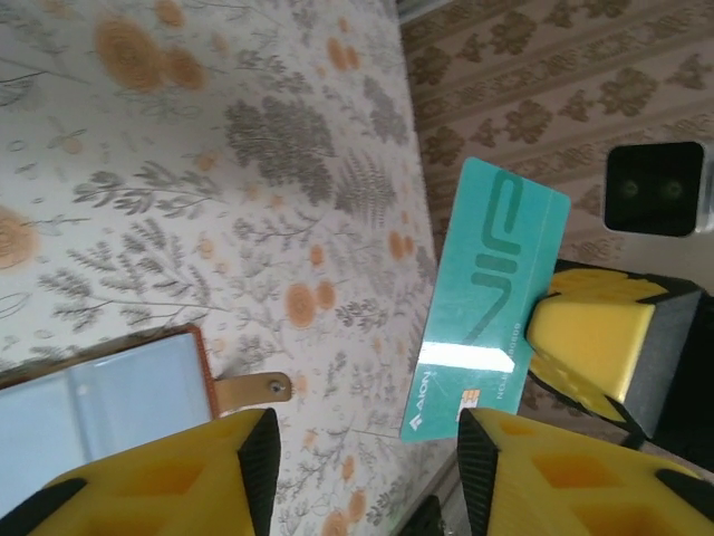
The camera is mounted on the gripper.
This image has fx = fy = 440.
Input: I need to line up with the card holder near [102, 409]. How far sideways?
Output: Left by 13.5 centimeters.
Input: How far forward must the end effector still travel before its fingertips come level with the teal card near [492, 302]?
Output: Approximately 5.1 centimeters.
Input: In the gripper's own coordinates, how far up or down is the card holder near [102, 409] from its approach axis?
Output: Down by 8.9 centimeters.
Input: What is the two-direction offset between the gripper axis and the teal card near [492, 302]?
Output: Right by 4.0 centimeters, up by 0.2 centimeters.
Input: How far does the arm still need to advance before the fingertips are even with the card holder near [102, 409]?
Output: Approximately 9.7 centimeters.
